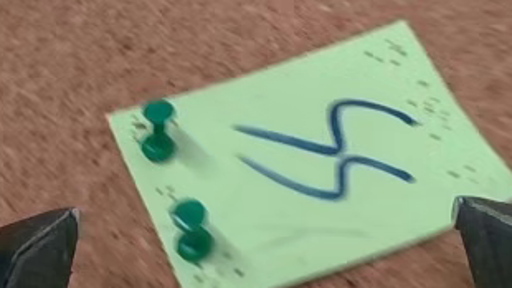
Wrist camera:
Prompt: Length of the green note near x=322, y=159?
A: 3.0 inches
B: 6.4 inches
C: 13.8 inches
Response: A: 3.0 inches

